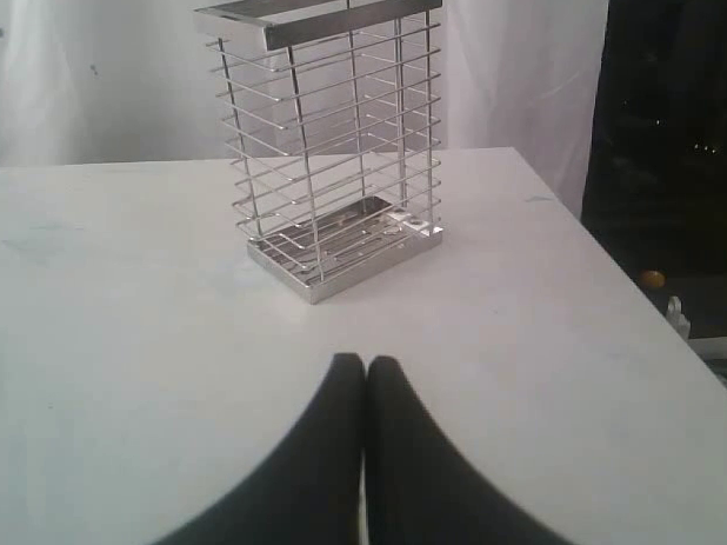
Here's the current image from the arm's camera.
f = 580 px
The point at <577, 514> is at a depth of 29.9 cm.
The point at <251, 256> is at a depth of 53.7 cm.
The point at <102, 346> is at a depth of 43.8 cm.
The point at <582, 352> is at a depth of 40.3 cm.
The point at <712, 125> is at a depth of 125.7 cm.
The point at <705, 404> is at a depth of 35.7 cm.
